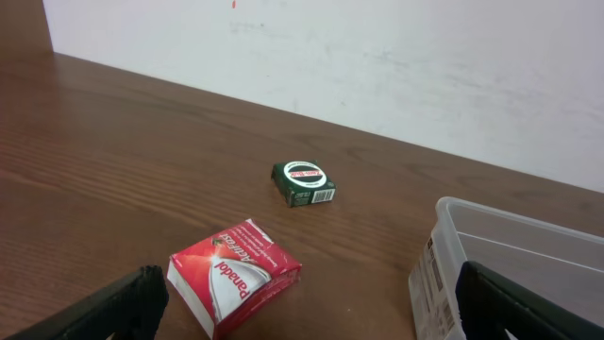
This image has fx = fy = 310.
Q1. If the robot shifts sideways to the camera's right, does it go away from or toward the container at x=545, y=255?
A1. Toward

Q2. Facing the lens head-on, would the container at x=545, y=255 be off to your right or left?
A2. Left

